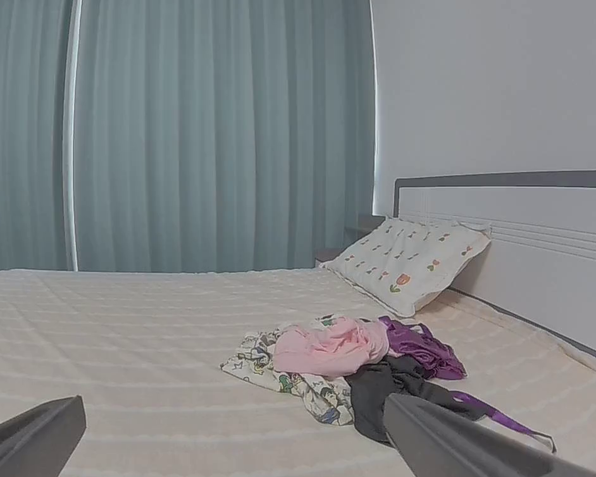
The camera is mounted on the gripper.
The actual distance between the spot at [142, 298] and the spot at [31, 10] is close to 1.976m.
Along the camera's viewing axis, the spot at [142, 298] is 1.041m out.
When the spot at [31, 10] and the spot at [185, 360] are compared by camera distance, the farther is the spot at [31, 10].
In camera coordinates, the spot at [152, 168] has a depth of 1.677m.
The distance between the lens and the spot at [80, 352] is 0.626m.
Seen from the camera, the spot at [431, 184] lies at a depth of 1.402m.
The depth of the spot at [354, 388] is 0.540m.
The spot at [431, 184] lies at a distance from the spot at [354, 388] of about 1.098m.
